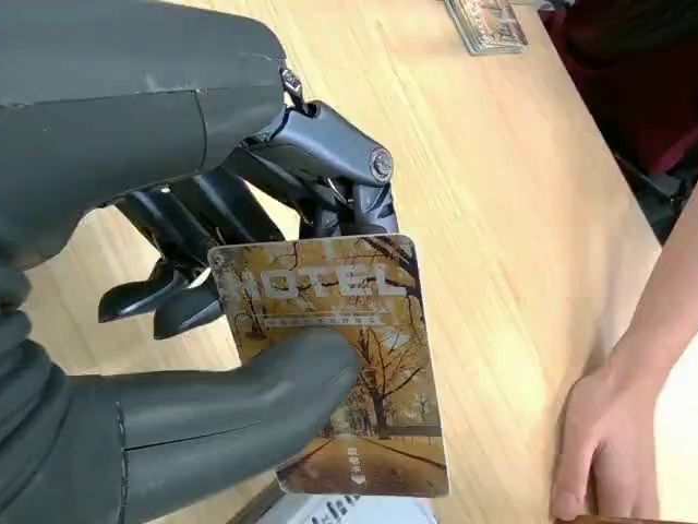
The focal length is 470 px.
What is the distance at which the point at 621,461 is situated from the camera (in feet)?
0.926

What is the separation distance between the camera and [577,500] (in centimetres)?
27.7

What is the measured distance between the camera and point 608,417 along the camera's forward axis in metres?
0.294

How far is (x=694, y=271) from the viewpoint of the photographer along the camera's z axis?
33.1cm

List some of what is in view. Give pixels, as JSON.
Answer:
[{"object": "card", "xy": [344, 329]}]

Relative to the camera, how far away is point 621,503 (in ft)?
0.898

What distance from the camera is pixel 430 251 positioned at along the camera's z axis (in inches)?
11.20

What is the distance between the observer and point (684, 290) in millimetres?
327
